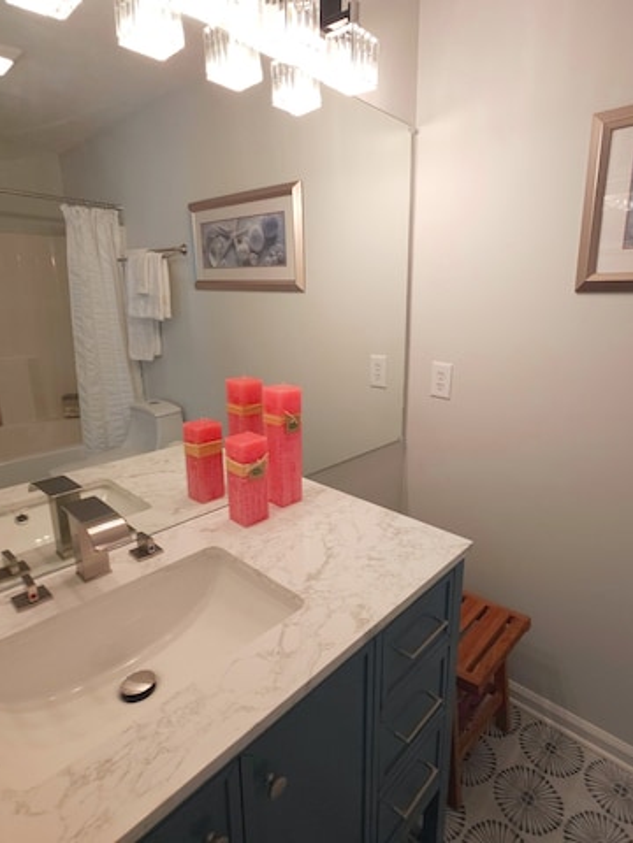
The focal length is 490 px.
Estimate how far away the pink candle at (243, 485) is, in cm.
104.6
